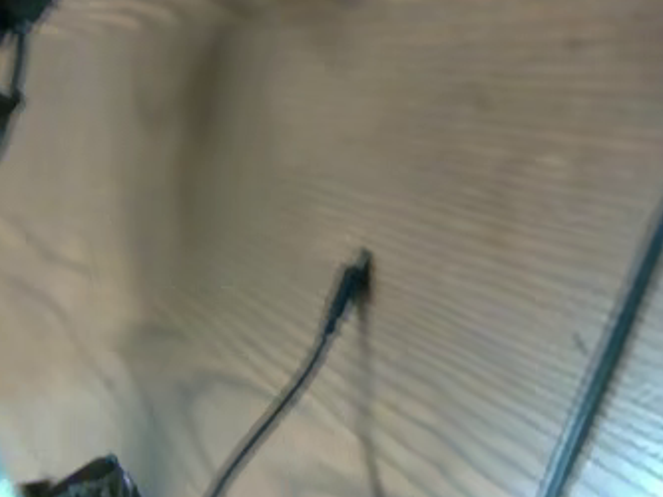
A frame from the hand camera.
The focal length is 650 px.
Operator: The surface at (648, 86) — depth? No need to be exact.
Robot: 7 inches
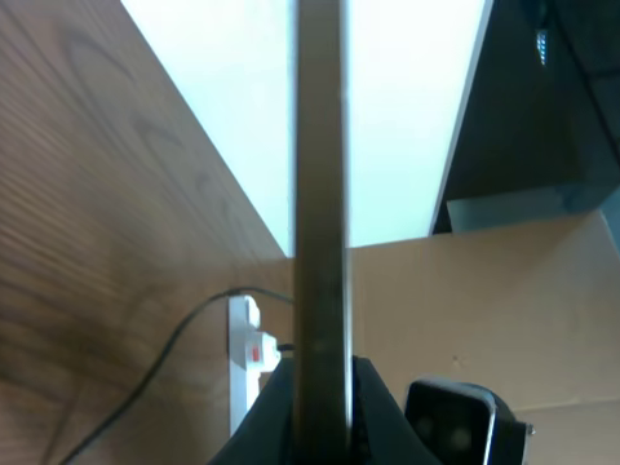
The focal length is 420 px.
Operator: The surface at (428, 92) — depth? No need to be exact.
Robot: 21 inches
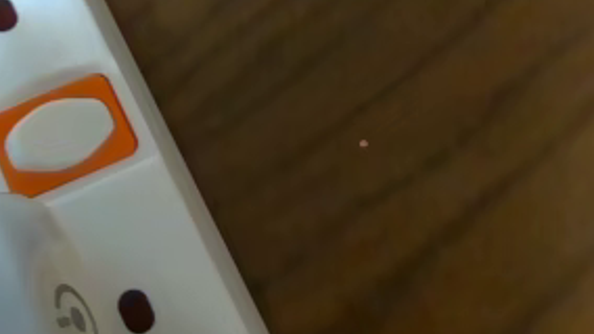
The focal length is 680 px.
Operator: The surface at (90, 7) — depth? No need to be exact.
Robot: 5 inches
